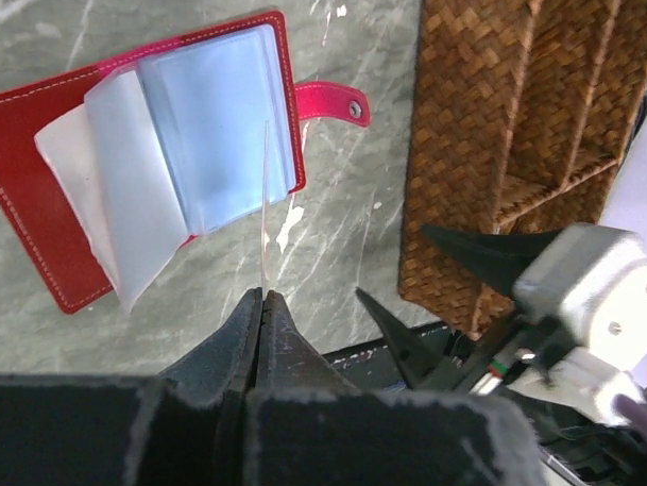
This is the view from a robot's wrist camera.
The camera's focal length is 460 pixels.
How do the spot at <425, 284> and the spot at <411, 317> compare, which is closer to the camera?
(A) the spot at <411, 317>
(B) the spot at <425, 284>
B

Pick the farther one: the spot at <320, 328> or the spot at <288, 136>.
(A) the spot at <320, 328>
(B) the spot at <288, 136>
A

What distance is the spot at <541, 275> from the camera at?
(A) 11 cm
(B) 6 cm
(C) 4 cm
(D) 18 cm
D

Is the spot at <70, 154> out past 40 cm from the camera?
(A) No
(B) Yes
A

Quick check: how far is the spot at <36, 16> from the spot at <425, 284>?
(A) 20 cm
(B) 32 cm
B

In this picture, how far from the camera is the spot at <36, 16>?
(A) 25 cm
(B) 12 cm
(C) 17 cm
C

